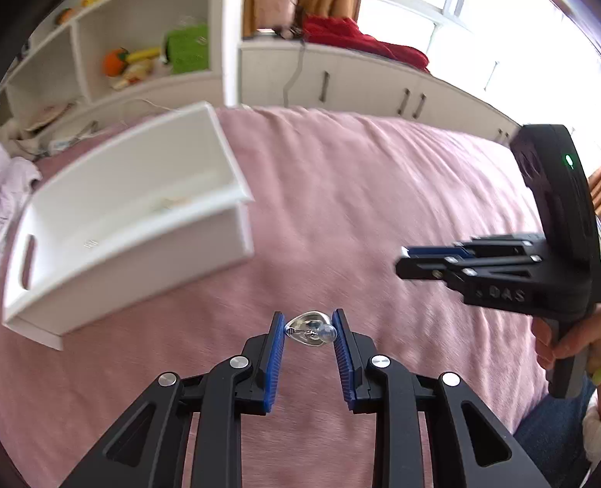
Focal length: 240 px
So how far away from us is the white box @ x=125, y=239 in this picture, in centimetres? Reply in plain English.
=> It's about 12.3 centimetres away.
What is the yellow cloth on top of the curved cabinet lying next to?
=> The cloth lying on the curved cabinet is red, not yellow, and it is near the window.
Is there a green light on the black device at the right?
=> Yes, a small one.
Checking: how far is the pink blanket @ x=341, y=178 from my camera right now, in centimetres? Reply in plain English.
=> Roughly 30.6 centimetres.
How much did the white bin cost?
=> Can't tell from the photo.
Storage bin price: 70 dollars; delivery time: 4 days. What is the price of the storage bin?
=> The storage bin's price is 70 dollars.
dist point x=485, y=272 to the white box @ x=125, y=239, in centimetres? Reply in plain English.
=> It's about 21.5 centimetres.
